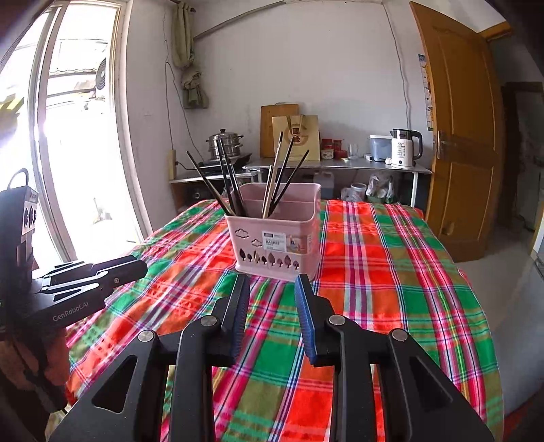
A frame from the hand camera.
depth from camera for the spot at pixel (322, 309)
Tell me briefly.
Roughly 8.7 centimetres.
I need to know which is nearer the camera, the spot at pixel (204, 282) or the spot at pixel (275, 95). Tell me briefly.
The spot at pixel (204, 282) is in front.
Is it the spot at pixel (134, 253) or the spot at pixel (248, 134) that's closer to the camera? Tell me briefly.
The spot at pixel (134, 253) sits closer.
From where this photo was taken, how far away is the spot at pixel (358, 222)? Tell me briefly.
50.5 centimetres, roughly.
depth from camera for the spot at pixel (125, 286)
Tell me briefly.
Its depth is about 35.0 centimetres.
